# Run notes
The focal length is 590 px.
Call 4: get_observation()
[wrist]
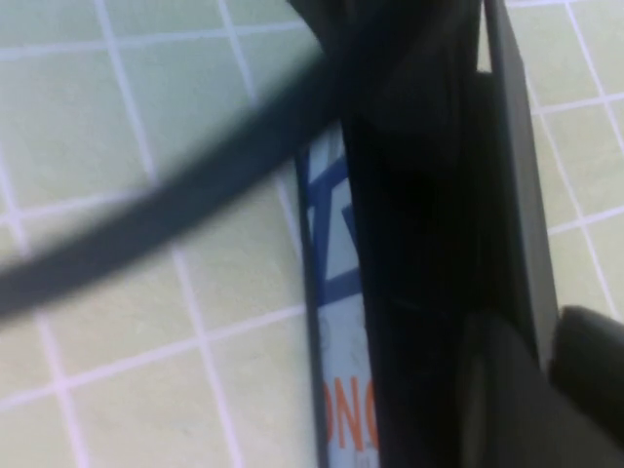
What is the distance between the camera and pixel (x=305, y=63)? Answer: 21.8 cm
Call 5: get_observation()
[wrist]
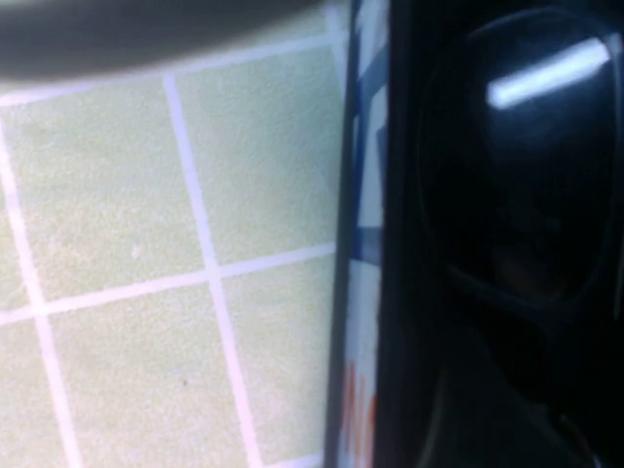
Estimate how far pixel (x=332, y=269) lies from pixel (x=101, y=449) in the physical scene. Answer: 6.7 cm
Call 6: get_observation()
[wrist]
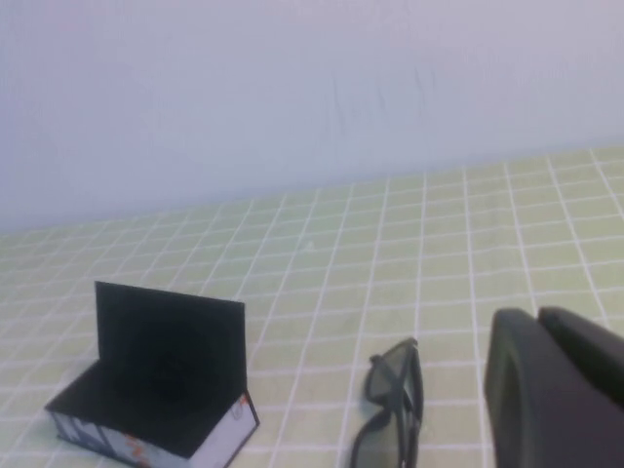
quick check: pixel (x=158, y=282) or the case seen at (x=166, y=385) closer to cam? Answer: The case seen at (x=166, y=385)
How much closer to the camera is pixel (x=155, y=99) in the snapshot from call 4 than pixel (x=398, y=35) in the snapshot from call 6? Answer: 47.8 cm
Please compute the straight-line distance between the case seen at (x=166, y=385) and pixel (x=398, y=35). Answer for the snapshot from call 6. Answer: 45.5 cm
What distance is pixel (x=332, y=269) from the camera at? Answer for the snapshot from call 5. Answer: 14.1 cm
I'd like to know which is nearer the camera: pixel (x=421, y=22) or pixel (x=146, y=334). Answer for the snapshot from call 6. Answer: Pixel (x=146, y=334)
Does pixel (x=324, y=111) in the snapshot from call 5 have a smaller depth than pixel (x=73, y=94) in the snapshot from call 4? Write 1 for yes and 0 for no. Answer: 1
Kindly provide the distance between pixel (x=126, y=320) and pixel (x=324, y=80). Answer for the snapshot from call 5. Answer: 7.3 cm
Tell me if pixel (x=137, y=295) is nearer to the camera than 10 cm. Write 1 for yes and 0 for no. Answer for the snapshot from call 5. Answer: 0
